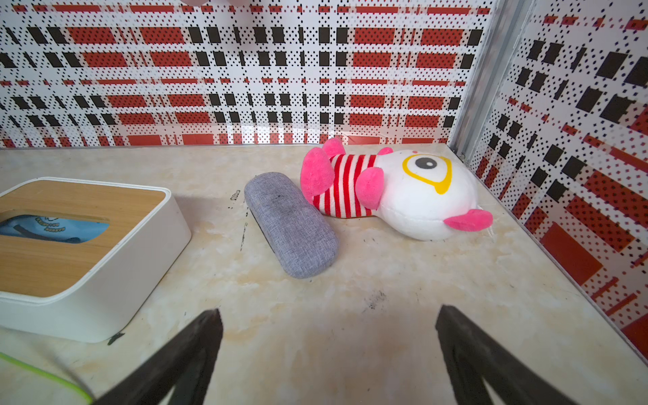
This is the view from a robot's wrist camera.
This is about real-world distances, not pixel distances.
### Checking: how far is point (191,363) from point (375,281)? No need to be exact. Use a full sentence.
A string stretched from point (191,363) to point (375,281) would measure 18 cm.

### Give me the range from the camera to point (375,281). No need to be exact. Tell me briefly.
In camera coordinates, point (375,281) has a depth of 23 cm.

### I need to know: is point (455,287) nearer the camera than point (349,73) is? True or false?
True

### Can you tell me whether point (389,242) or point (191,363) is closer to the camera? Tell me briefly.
Depth-wise, of point (389,242) and point (191,363), the nearer is point (191,363).

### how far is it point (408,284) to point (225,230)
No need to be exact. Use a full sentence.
Point (225,230) lies at a distance from point (408,284) of about 22 cm.

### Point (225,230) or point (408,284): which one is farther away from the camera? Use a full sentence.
Seen from the camera, of point (225,230) and point (408,284) the further one is point (225,230).

